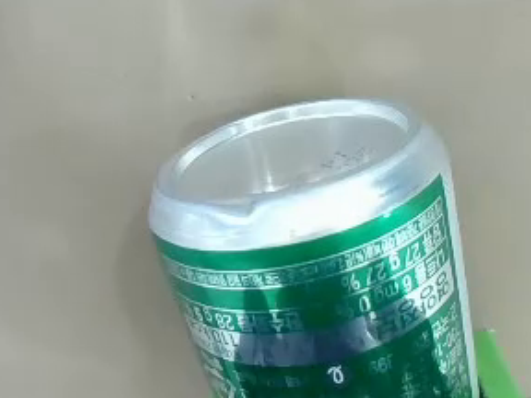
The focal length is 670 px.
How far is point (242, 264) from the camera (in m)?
0.095
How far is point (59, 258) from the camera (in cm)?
14.9
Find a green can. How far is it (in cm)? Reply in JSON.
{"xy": [306, 229], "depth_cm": 9.3}
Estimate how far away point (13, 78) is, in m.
0.134
